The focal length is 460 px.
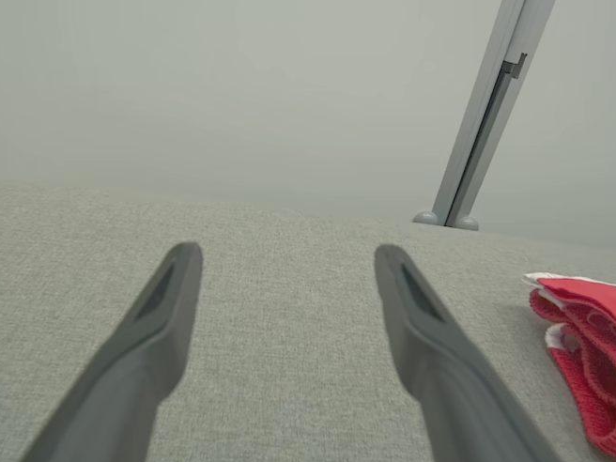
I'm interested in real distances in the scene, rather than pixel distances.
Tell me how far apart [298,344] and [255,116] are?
477 mm

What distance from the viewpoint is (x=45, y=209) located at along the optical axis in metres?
0.378

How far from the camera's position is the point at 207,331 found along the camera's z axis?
0.272 meters

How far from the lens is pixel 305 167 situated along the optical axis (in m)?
0.720

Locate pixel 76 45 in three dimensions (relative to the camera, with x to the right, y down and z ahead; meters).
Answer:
(-0.323, -0.260, 0.633)

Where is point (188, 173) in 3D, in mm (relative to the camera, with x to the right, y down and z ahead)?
(-187, -92, 726)

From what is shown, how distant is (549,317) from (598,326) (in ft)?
0.122

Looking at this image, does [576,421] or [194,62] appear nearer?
[576,421]

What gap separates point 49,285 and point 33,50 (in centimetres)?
50.5

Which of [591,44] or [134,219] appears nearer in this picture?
[134,219]

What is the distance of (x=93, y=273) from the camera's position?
11.98 inches

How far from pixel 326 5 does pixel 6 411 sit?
1.886 feet

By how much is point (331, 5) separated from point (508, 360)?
505 millimetres

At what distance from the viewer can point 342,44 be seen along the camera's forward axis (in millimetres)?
630

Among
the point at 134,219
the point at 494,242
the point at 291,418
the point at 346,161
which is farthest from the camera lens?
the point at 346,161

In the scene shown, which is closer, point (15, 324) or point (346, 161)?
point (15, 324)

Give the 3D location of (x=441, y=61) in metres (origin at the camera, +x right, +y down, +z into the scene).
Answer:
(0.187, -0.237, 0.640)

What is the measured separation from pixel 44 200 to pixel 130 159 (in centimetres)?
33.5

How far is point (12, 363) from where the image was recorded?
0.767 feet

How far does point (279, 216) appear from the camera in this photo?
425 millimetres

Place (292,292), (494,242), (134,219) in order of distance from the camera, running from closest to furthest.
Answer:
(292,292) < (134,219) < (494,242)

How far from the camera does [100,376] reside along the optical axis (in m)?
0.070

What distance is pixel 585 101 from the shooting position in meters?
0.666
